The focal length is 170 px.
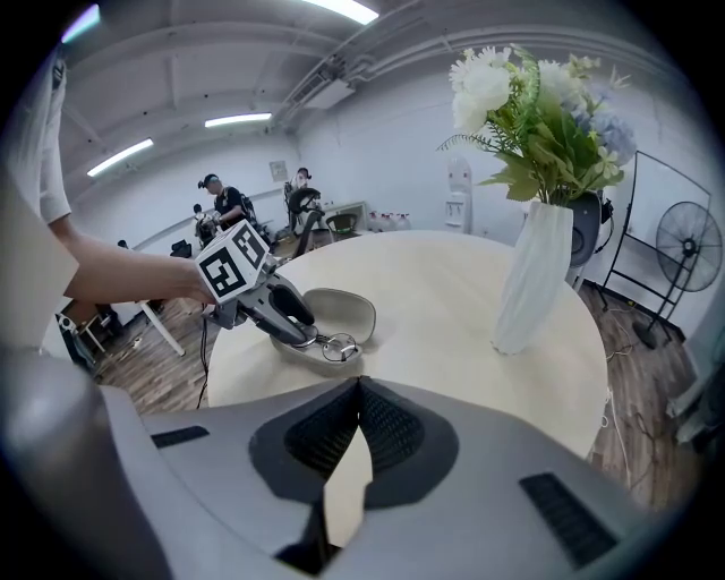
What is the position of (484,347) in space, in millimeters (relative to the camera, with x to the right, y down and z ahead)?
(194, 86, 231)

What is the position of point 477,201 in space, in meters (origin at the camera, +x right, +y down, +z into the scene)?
(1.558, -1.242, 1.892)

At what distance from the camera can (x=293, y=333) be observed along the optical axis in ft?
0.809

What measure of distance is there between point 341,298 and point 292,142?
18.133ft

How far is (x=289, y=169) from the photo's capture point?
3.852 metres

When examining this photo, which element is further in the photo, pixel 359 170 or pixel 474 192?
pixel 359 170

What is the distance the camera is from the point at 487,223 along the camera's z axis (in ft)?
6.372

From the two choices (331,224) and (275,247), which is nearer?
(331,224)

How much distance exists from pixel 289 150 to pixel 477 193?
15.214ft

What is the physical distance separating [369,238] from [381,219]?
7.794 feet

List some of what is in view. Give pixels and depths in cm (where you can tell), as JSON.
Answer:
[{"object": "glasses", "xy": [338, 346]}, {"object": "case", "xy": [340, 308], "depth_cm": 32.0}]

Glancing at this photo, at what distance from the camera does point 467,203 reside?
6.244ft

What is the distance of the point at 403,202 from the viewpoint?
261.6 cm

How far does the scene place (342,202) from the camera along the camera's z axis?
3593 millimetres

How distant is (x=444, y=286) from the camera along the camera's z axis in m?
0.390

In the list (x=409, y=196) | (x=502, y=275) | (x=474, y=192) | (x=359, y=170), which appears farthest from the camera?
(x=359, y=170)

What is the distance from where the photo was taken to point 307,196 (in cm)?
86.7

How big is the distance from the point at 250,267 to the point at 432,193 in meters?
2.771
